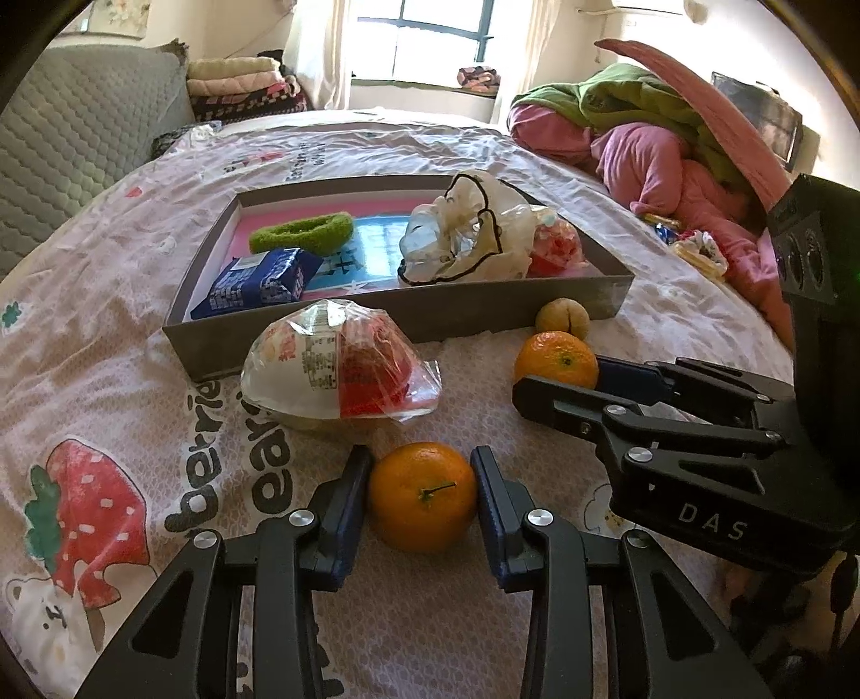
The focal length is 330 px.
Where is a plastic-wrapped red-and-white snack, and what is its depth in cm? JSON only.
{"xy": [339, 366], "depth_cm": 10.6}
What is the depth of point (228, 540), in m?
0.069
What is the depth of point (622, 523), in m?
0.117
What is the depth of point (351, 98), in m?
1.945
